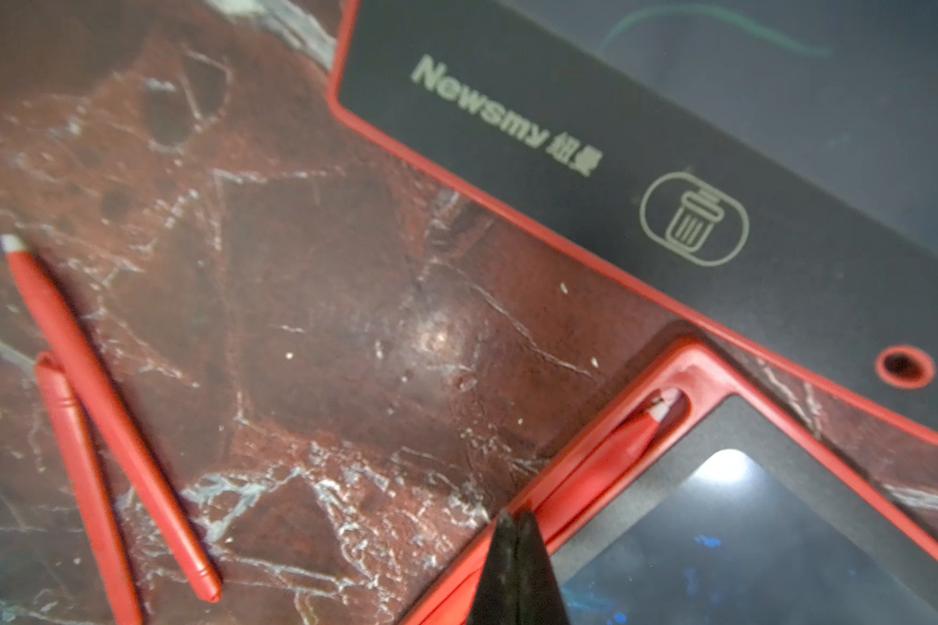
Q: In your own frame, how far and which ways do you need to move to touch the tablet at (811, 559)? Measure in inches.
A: 2.9 inches right; 0.1 inches down; 0.3 inches back
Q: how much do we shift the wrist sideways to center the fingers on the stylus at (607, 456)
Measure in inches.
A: 0.9 inches right
